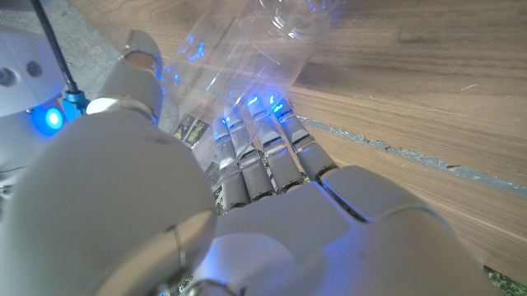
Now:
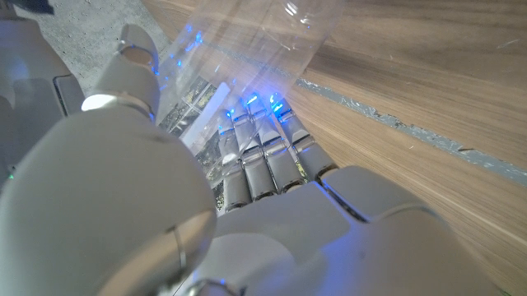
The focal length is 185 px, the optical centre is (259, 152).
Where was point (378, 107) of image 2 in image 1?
[366, 134]
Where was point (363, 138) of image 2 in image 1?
[356, 159]
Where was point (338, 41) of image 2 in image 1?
[319, 84]
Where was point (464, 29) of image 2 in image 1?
[429, 76]
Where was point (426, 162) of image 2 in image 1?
[418, 177]
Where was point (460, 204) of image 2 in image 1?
[458, 210]
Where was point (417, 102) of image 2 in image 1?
[401, 130]
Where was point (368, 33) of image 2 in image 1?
[346, 78]
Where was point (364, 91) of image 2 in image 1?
[350, 122]
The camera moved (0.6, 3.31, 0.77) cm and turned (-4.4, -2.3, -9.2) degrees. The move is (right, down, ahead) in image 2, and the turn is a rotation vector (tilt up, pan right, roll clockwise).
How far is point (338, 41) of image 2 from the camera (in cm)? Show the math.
Match in image 1: (319, 84)
Lens distortion: small, but non-square pixels can throw off triangulation
Depth ~ 19.3 cm
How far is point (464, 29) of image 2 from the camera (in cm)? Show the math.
Match in image 1: (429, 76)
Lens distortion: small, but non-square pixels can throw off triangulation
Depth ~ 12.0 cm
